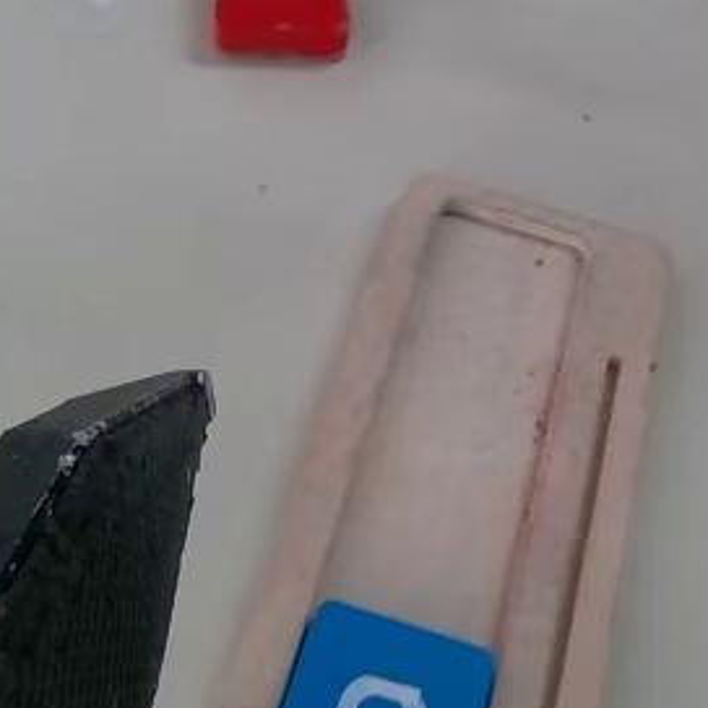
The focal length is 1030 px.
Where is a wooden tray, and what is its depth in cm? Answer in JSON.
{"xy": [462, 493], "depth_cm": 18.7}
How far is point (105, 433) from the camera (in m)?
0.079
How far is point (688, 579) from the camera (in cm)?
18.9
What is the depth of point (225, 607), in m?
0.173
